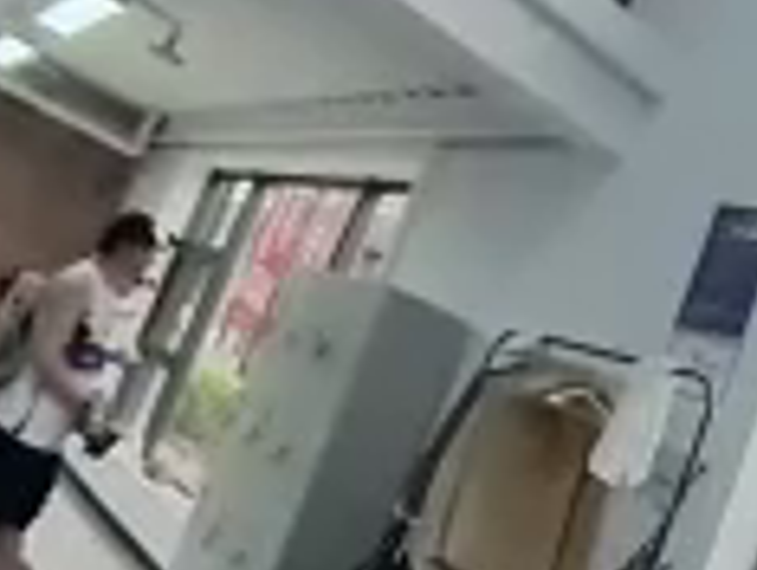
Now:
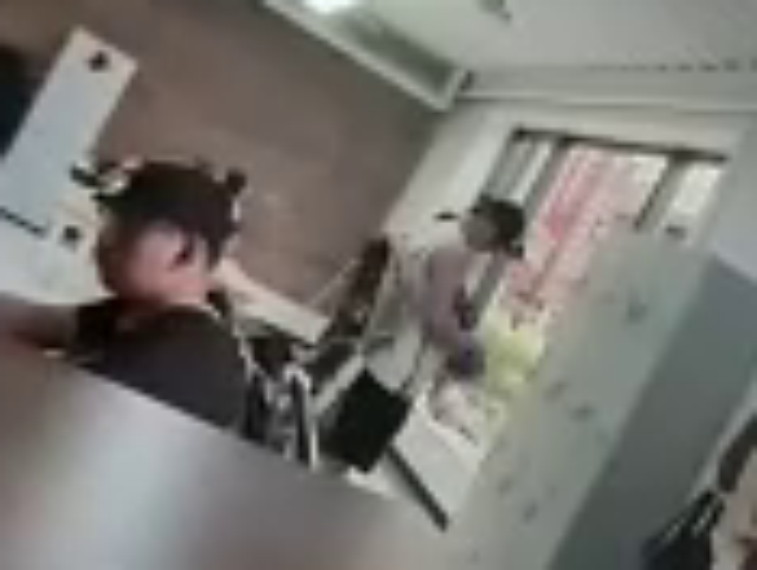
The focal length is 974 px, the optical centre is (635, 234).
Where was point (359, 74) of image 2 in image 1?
[46, 126]
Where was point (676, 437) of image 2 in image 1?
[368, 467]
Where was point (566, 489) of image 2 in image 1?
[268, 531]
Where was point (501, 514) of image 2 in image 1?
[210, 563]
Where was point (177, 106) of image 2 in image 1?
out of view
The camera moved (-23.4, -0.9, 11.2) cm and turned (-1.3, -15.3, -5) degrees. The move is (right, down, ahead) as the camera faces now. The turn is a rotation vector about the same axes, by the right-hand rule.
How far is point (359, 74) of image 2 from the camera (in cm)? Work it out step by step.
In image 1: (46, 126)
Lens distortion: too large to triangulate
Depth by eye ≈ 683.6 cm
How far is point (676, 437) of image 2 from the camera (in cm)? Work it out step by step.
In image 1: (368, 467)
Lens distortion: too large to triangulate
Depth by eye ≈ 358.7 cm
